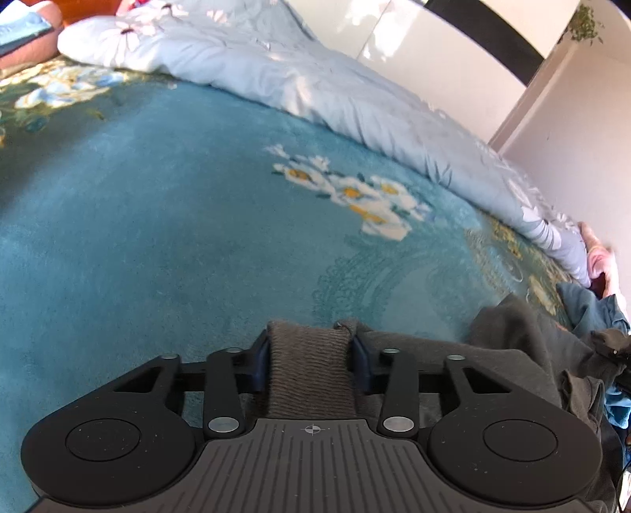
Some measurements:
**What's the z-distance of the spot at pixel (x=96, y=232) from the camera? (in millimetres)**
157 mm

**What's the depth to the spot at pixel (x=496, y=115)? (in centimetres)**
144.5 cm

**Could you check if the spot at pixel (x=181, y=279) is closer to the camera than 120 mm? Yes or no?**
No

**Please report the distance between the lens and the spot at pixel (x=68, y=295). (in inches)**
4.9 in

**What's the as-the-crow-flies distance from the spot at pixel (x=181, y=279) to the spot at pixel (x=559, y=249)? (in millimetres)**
783 mm

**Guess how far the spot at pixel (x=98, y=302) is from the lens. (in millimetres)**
132 mm

